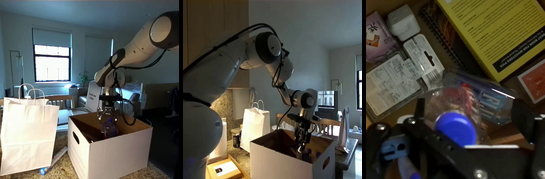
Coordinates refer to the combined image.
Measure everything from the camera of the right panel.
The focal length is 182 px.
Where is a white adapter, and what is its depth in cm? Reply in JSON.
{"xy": [403, 22], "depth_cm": 31.3}
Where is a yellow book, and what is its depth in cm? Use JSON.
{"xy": [498, 32], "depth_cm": 32.9}
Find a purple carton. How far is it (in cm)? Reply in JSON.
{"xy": [372, 37], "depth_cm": 31.0}
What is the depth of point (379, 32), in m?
0.31
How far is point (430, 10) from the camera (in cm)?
35.9
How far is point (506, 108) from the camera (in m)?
0.29
